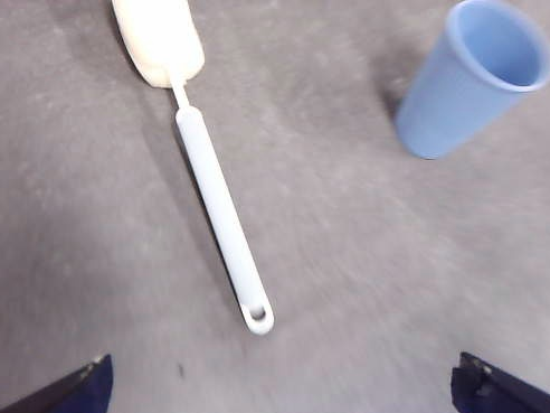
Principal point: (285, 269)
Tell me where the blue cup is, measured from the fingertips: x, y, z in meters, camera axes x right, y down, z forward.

(0.157, -0.186, 0.254)

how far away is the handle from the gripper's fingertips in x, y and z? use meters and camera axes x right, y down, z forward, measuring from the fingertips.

(-0.022, -0.005, 0.207)

